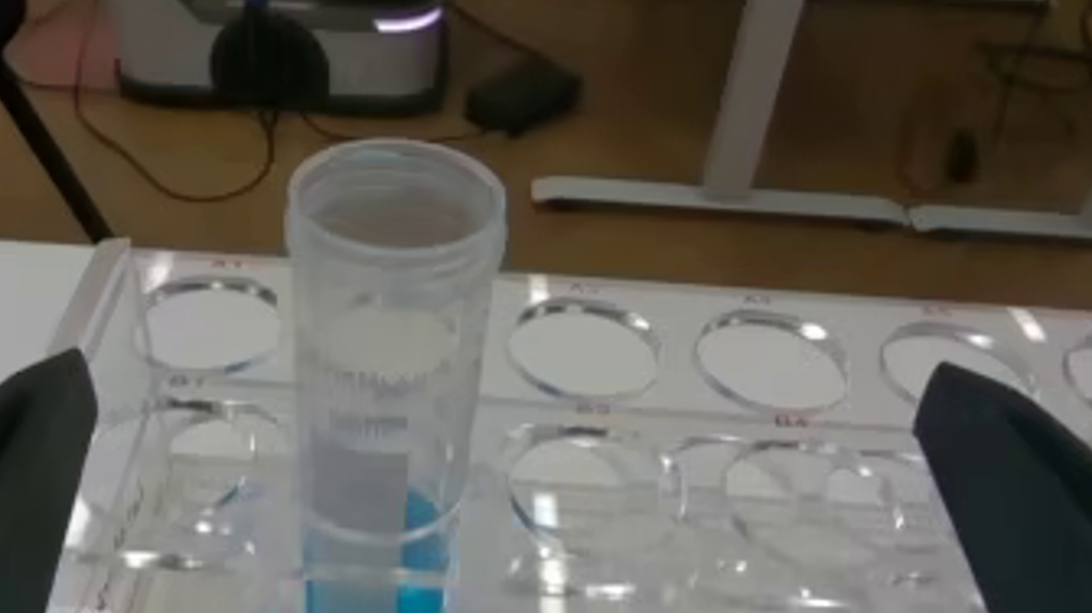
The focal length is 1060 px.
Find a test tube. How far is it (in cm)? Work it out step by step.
Location: (392, 197)
Edges: (298, 405), (474, 405)
Apparent size = 474 − 298 = 176 px
Real size ≈ 2.7 cm
Distance from the camera = focal length × real size ÷ apparent size = 1060 × 2.7 ÷ 176 = 16.3 cm
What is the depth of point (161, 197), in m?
1.646
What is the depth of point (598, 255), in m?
1.575
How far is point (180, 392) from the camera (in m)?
0.197
